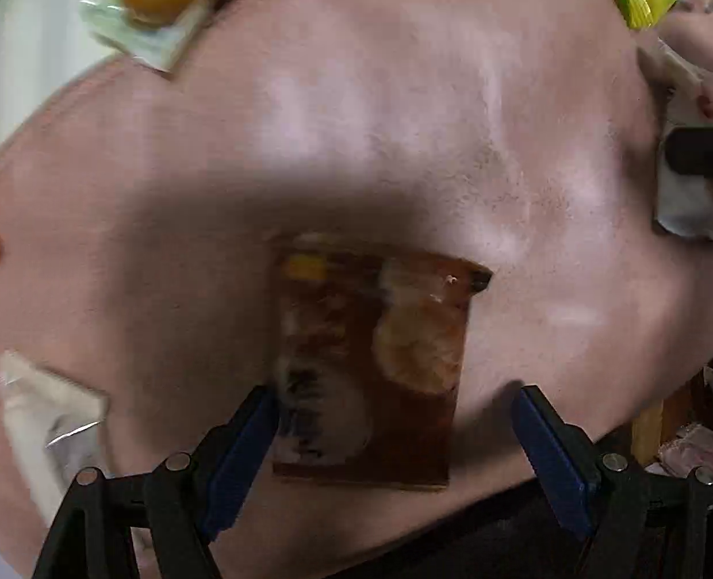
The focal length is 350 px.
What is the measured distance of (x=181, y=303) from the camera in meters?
0.12

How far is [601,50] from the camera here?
0.10 metres

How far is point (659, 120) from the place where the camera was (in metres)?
0.11

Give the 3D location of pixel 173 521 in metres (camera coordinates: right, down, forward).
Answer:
(-0.042, 0.049, 0.057)

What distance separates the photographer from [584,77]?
100mm

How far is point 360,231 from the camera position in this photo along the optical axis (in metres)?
0.12

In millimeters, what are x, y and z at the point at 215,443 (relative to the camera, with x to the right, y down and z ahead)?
(-40, 41, 86)

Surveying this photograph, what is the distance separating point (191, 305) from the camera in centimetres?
11.8

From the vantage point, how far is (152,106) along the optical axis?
0.330 ft

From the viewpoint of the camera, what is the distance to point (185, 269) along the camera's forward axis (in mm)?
116

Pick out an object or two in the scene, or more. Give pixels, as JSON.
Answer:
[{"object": "brown snack packet", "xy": [374, 363]}]
